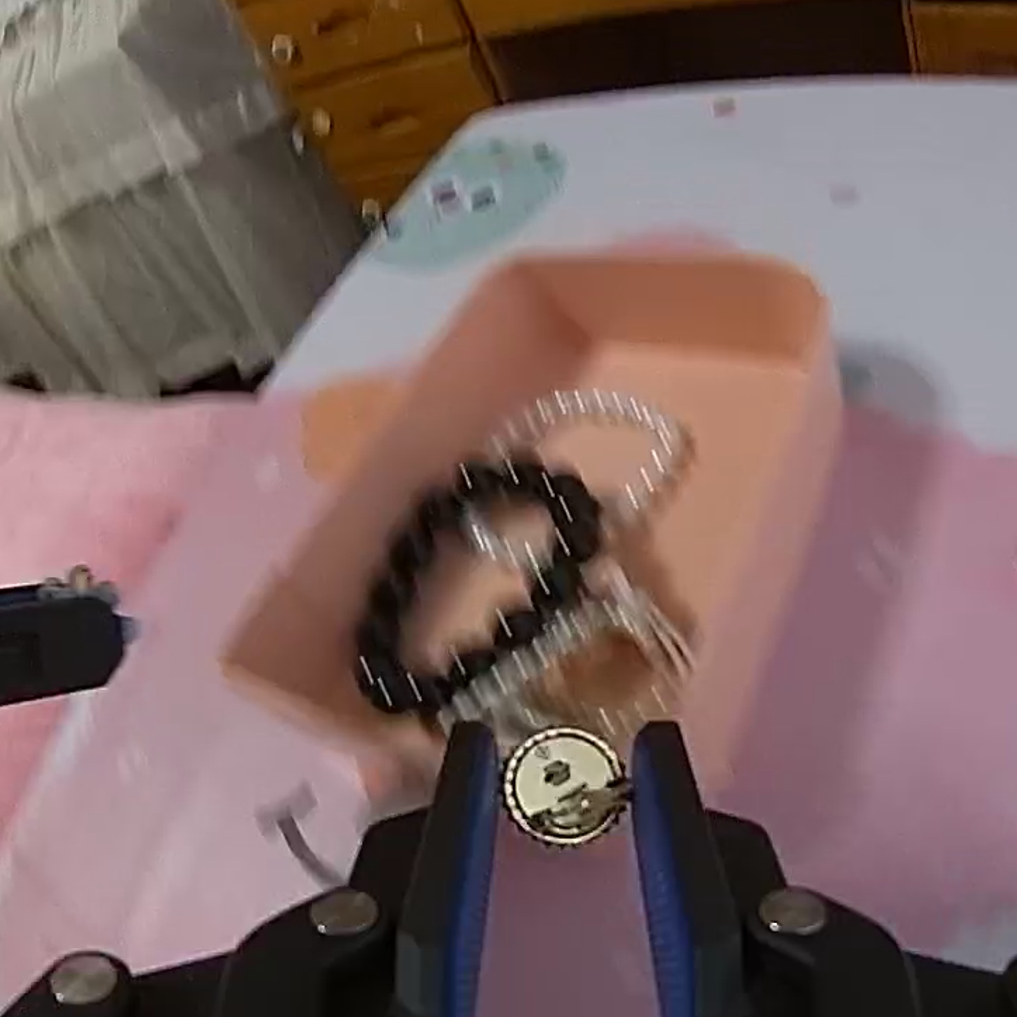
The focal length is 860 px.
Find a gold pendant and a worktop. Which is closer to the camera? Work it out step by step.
Gold pendant: at (563, 788), depth: about 12.3 cm
Worktop: at (982, 188), depth: about 30.5 cm
Comparison: 12.3 < 30.5
Closer to the camera: gold pendant
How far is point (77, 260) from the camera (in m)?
1.374
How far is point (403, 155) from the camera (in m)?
1.101
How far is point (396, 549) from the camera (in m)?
0.271
